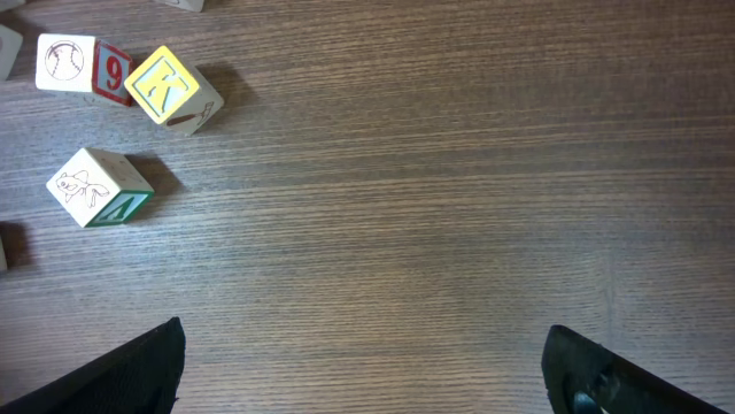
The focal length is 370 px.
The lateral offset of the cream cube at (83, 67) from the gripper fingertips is 145 mm left.
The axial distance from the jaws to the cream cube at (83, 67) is 130 mm.
